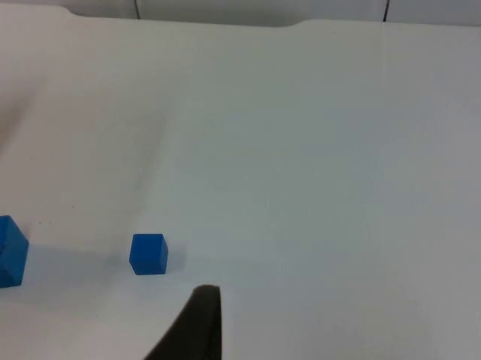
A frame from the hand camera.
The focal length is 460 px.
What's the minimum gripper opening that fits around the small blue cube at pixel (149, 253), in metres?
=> Approximately 0.033 m
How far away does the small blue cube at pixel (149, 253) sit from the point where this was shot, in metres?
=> Approximately 0.387 m
